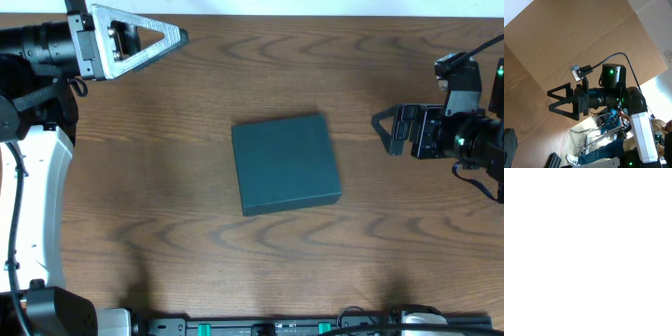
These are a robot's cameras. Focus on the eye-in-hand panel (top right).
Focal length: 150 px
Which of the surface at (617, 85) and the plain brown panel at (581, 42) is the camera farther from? plain brown panel at (581, 42)
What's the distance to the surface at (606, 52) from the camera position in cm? 96.4
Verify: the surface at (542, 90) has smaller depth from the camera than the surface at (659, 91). yep
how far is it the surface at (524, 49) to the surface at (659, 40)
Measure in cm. 318.0
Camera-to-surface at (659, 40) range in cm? 334.9
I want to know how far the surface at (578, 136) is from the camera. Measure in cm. 296.8
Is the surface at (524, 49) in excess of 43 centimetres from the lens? yep
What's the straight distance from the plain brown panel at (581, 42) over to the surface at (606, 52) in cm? 16.9
